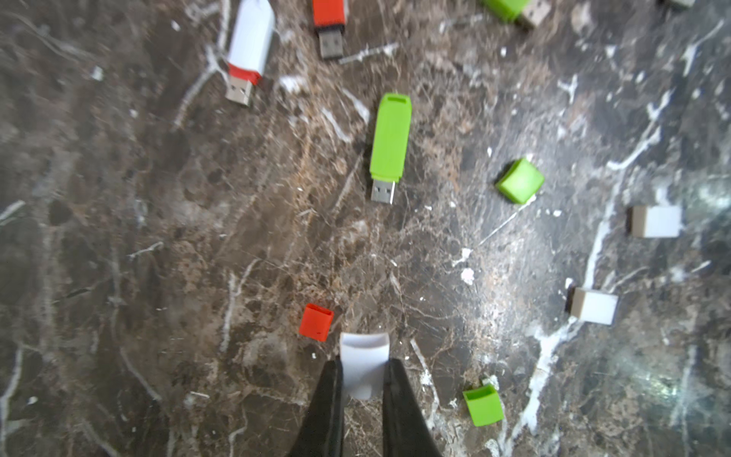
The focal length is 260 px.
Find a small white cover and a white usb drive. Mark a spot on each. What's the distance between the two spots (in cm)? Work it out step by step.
Small white cover: pixel (363, 356), depth: about 8.9 cm
White usb drive: pixel (251, 35), depth: about 14.3 cm
Offset across the image: about 15.6 cm
Depth offset = 14.3 - 8.9 = 5.4 cm
Straight-line distance = sqrt(offset across the image^2 + depth offset^2) = sqrt(15.6^2 + 5.4^2) = 16.5 cm
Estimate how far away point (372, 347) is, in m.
0.090
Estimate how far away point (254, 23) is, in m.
0.143
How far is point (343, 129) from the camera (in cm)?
15.1
